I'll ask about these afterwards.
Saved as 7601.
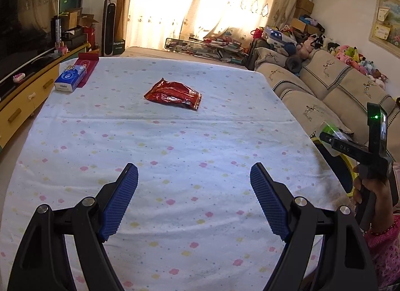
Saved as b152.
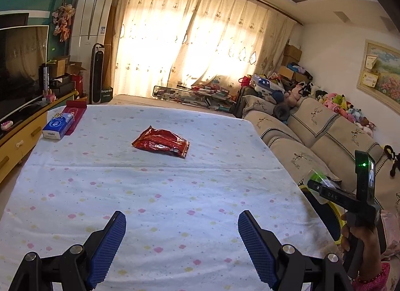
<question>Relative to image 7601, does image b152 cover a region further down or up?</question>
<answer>up</answer>
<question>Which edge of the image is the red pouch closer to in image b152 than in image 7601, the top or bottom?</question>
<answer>bottom</answer>
